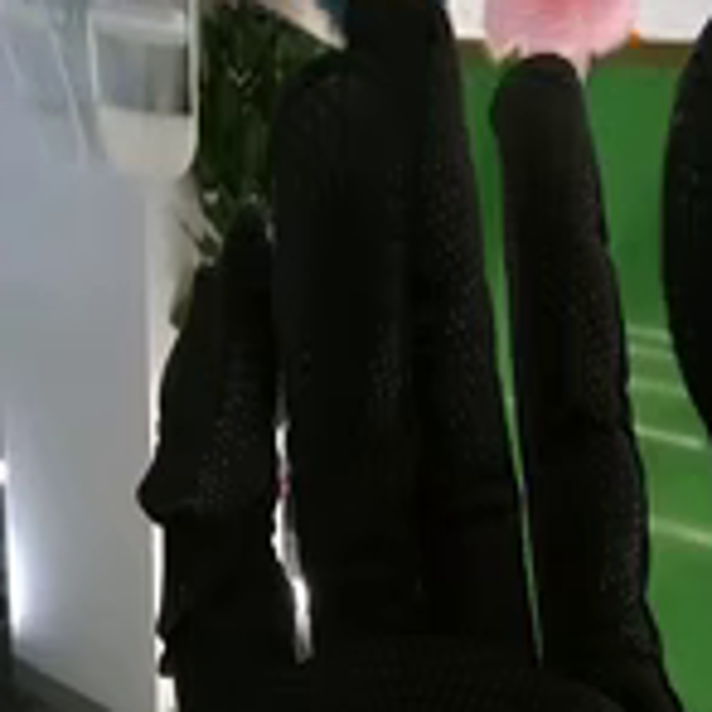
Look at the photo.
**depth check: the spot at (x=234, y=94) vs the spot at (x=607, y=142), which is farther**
The spot at (x=234, y=94).

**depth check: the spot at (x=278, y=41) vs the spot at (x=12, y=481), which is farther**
The spot at (x=12, y=481).

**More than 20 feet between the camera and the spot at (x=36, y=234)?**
No.

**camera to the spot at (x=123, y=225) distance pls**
9.1 feet.

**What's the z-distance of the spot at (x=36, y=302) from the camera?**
9.8 feet.

